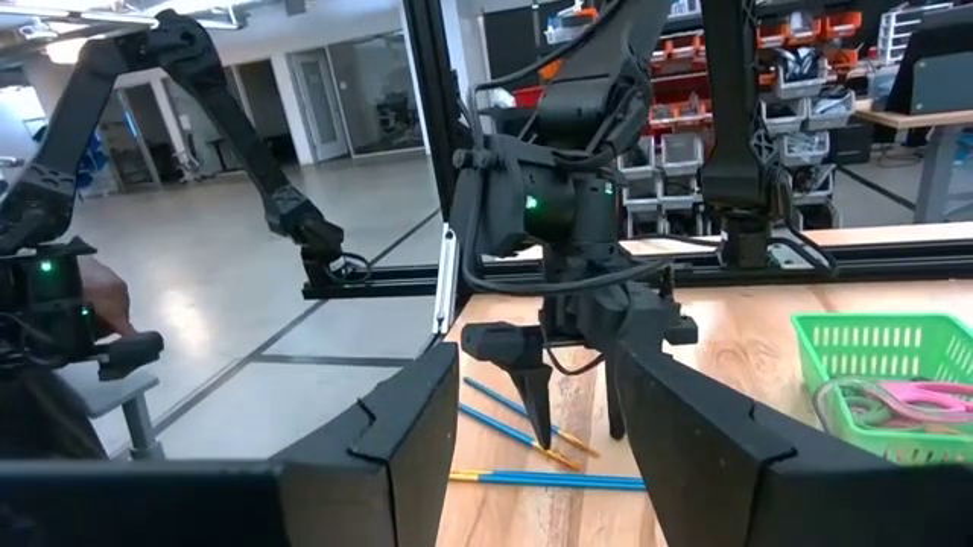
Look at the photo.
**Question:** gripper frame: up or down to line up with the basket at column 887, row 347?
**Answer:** down

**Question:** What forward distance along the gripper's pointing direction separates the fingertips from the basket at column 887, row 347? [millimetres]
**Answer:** around 260 mm

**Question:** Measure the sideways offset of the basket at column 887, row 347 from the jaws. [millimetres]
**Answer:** right 317 mm

